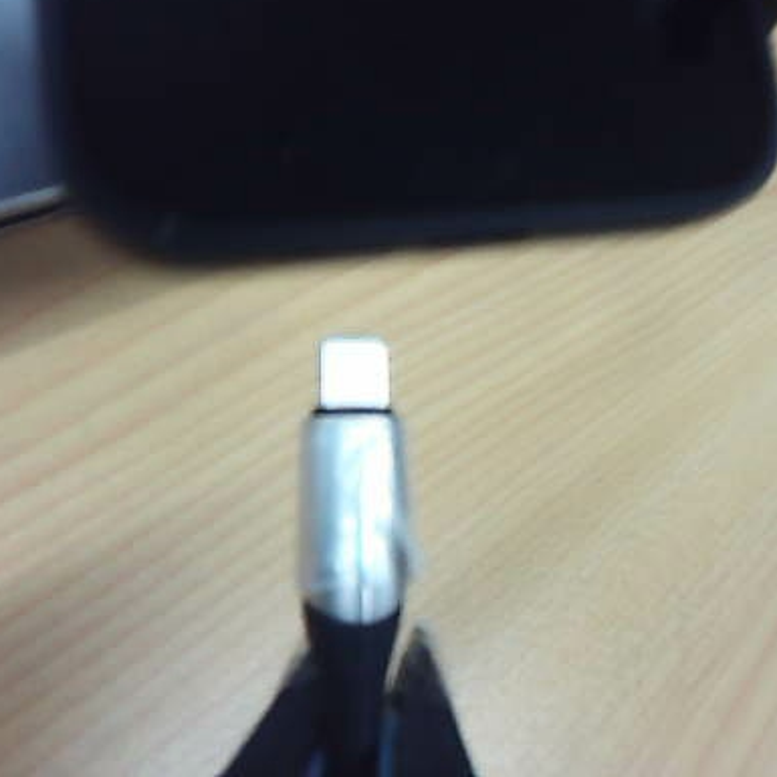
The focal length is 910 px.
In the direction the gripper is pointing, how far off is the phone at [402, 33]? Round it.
3 centimetres
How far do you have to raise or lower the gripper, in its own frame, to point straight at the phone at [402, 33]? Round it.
6 centimetres up
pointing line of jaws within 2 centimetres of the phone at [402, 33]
no
